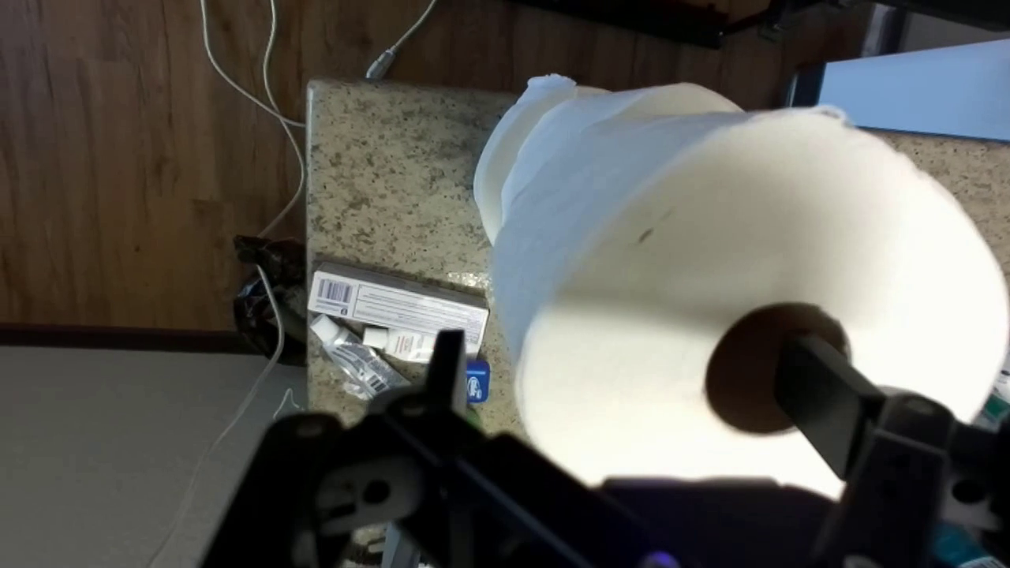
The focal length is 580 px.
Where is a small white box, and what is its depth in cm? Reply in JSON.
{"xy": [366, 297], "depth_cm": 46.2}
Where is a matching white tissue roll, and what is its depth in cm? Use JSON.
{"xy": [791, 215], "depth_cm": 14.4}
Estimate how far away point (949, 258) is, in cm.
15.1
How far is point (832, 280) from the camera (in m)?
0.151
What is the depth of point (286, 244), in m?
1.091
